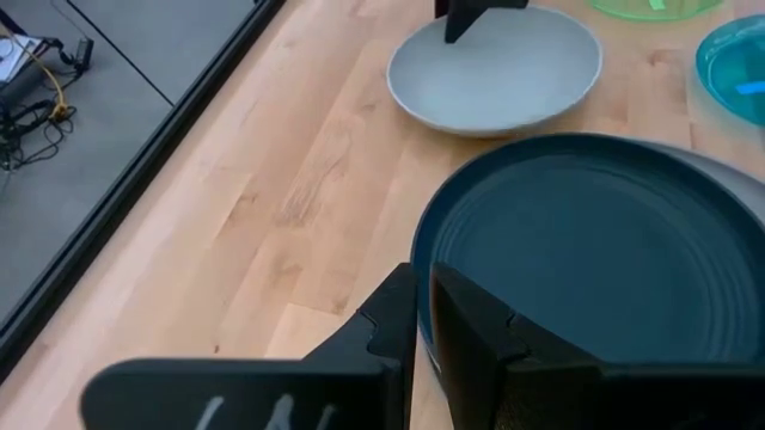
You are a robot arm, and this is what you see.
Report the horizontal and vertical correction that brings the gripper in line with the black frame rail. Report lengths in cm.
30.8 left; 13.3 down
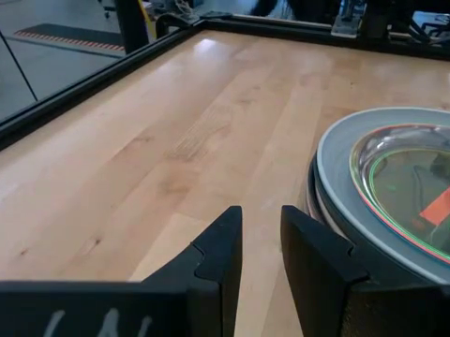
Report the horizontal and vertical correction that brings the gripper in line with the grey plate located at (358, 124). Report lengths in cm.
9.9 right; 0.4 up
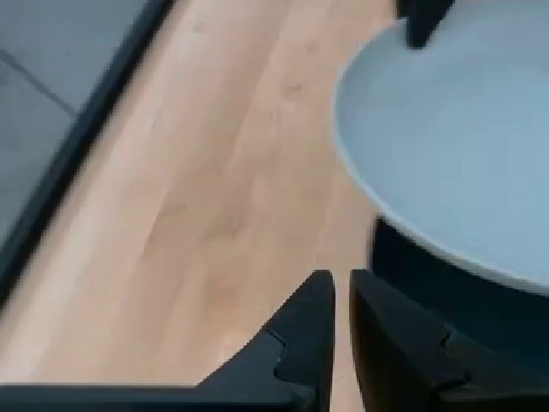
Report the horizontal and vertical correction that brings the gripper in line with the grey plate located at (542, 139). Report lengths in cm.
10.7 right; 1.5 up
